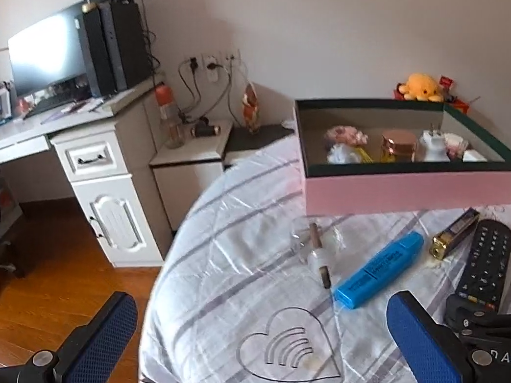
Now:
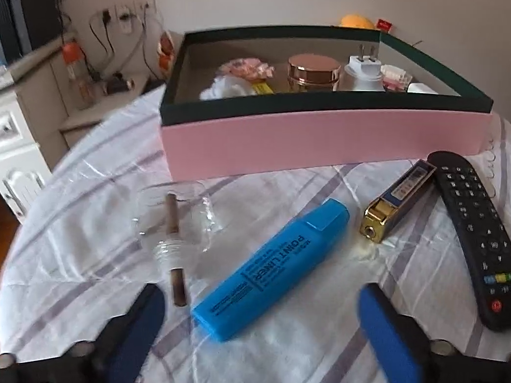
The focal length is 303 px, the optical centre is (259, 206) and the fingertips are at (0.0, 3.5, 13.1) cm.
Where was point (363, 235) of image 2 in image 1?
[431, 255]
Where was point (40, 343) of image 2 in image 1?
[221, 312]
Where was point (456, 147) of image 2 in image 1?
[497, 198]
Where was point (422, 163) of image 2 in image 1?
[471, 210]
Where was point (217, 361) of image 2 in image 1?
[351, 319]
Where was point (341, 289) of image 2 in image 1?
[418, 284]
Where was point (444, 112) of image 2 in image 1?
[489, 173]
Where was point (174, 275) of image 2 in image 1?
[322, 270]
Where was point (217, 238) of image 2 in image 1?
[343, 252]
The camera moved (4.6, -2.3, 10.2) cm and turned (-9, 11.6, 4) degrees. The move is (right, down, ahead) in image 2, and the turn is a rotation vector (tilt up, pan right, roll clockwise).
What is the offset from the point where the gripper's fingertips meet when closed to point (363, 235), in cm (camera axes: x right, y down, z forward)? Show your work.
Same point in image 1: (431, 255)
Lens distortion: too large to triangulate
Depth by eye ~ 17.0 cm
Right of the camera ~ 6.1 cm
Down from the camera ~ 1.7 cm
Offset = (right, down, depth) - fingertips = (6.1, 1.7, 17.0) - (0.0, 3.5, 13.1) = (6.1, -1.8, 3.9) cm
Between the fingers? no
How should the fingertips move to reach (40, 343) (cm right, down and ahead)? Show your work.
Same point in image 1: (221, 312)
Lens distortion: too large to triangulate
Depth by eye ~ 11.6 cm
Right of the camera ~ -11.5 cm
Down from the camera ~ 7.2 cm
Offset = (right, down, depth) - fingertips = (-11.5, 7.2, 11.6) - (0.0, 3.5, 13.1) = (-11.5, 3.7, -1.5) cm
Between the fingers? no
